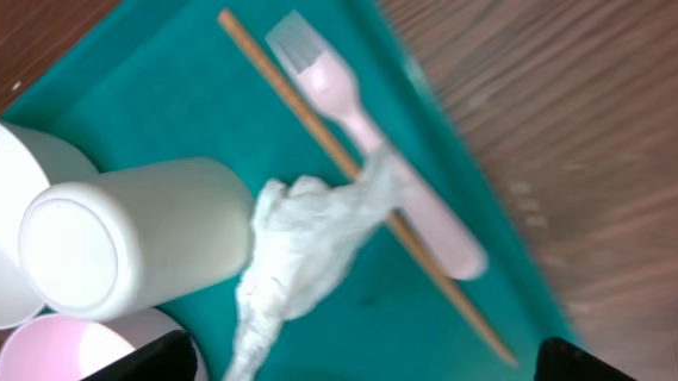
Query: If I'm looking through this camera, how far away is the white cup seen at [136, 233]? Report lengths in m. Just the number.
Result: 0.148
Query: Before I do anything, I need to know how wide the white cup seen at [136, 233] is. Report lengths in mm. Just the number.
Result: 60
